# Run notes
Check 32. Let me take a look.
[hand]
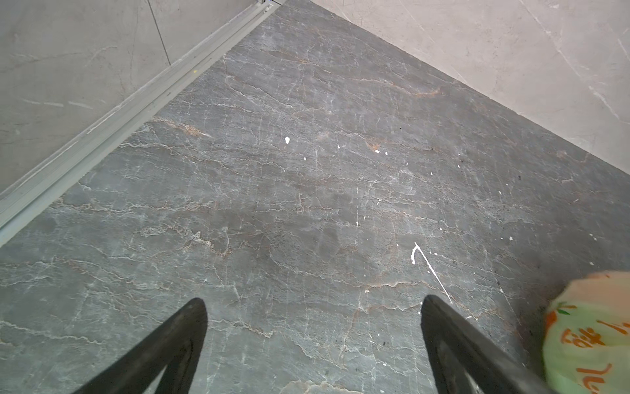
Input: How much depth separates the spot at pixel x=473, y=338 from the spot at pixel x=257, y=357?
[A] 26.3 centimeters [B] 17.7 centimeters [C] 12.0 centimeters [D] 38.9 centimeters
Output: [C] 12.0 centimeters
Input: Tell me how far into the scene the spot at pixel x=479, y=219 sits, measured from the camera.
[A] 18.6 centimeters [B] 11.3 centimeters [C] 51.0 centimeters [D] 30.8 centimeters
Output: [D] 30.8 centimeters
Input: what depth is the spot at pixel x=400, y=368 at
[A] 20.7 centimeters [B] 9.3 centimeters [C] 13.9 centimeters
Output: [A] 20.7 centimeters
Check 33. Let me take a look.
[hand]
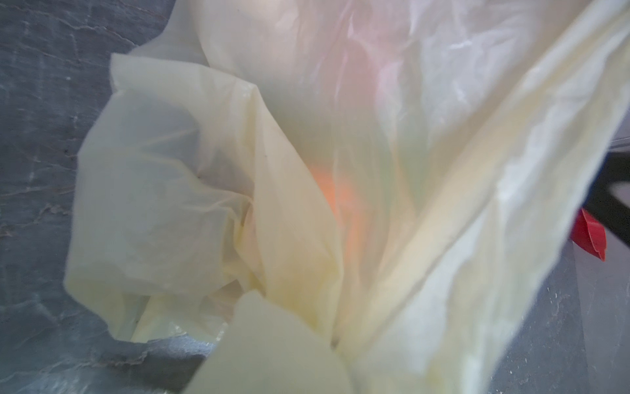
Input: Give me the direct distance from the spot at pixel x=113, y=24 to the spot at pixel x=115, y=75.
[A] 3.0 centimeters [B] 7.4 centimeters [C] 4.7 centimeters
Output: [A] 3.0 centimeters
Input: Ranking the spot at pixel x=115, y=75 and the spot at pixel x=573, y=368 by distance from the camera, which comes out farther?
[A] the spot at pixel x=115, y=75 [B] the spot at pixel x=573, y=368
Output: [B] the spot at pixel x=573, y=368
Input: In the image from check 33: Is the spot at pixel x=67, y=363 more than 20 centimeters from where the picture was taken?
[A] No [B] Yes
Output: [A] No
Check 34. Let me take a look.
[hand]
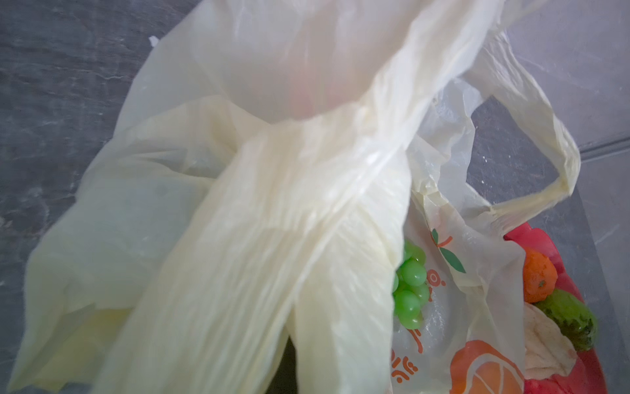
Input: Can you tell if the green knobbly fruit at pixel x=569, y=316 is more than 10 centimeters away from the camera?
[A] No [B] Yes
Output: [B] Yes
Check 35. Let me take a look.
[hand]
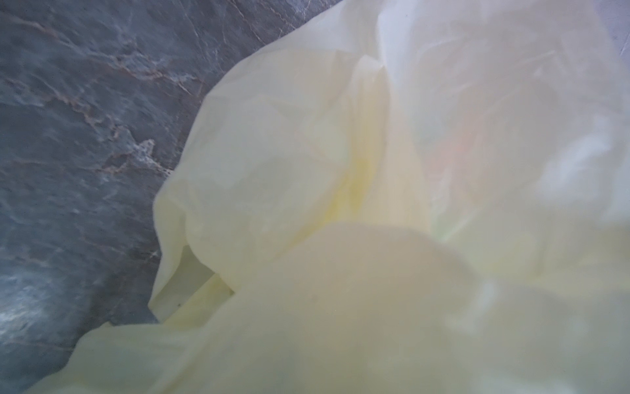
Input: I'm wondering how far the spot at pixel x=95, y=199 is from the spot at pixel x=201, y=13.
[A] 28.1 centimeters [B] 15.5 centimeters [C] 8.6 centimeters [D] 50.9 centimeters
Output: [C] 8.6 centimeters
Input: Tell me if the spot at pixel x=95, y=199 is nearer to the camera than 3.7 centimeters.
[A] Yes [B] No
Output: [B] No
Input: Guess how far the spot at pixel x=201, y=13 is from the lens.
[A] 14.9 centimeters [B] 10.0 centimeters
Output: [B] 10.0 centimeters
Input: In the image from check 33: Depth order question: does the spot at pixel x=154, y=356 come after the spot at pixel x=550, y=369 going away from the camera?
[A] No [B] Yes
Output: [A] No
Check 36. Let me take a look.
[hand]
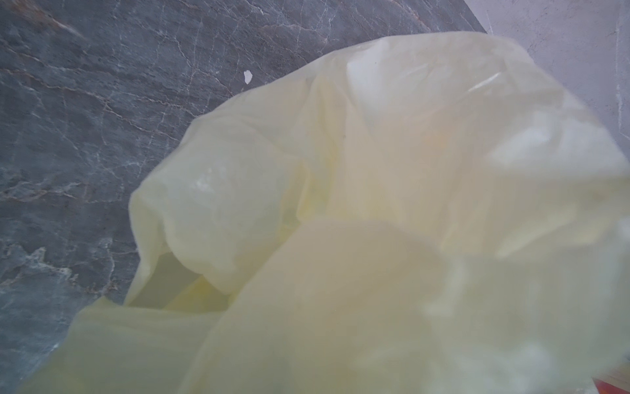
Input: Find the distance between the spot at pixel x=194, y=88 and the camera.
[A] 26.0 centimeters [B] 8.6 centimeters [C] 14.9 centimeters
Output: [C] 14.9 centimeters
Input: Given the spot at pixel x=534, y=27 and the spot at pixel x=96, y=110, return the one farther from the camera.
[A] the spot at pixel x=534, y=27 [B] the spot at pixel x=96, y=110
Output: [A] the spot at pixel x=534, y=27
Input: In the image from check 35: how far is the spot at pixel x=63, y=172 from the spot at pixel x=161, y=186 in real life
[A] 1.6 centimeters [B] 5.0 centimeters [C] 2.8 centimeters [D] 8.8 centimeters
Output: [C] 2.8 centimeters
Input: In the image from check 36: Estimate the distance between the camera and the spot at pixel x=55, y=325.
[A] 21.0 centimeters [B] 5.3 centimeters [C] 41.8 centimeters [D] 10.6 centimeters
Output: [D] 10.6 centimeters
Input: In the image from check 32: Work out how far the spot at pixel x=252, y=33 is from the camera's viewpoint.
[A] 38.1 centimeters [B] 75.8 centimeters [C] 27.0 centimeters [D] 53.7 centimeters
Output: [A] 38.1 centimeters
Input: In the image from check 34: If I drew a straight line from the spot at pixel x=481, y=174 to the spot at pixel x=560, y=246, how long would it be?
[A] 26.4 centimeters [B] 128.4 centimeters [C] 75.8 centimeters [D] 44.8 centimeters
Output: [A] 26.4 centimeters
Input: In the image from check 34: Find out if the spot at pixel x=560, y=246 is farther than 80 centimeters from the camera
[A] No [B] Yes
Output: [A] No
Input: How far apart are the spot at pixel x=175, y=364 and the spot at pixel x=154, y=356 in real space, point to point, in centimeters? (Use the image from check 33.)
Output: 1.2 centimeters
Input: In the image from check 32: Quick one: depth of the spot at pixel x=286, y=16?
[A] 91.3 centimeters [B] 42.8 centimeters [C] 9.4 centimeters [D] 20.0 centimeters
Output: [B] 42.8 centimeters
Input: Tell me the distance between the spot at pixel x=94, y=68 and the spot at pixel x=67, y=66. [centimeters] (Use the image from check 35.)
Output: 0.7 centimeters
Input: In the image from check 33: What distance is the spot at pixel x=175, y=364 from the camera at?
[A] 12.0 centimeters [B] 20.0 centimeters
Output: [A] 12.0 centimeters
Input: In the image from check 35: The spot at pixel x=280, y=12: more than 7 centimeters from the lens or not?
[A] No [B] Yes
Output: [B] Yes
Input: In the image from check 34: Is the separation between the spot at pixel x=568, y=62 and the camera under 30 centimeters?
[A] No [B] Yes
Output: [A] No
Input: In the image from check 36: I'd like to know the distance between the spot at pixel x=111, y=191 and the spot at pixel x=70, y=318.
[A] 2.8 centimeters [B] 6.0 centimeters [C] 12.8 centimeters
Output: [B] 6.0 centimeters
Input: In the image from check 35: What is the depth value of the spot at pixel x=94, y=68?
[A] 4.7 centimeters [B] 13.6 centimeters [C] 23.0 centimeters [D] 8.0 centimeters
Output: [D] 8.0 centimeters
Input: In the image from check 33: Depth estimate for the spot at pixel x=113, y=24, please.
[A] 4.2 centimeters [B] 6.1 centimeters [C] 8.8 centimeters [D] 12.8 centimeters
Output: [D] 12.8 centimeters
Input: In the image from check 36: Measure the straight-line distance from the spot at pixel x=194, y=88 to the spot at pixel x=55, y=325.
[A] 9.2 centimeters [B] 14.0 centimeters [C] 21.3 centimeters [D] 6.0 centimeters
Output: [B] 14.0 centimeters
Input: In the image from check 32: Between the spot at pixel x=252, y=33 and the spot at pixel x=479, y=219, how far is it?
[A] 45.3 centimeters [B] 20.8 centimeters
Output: [A] 45.3 centimeters
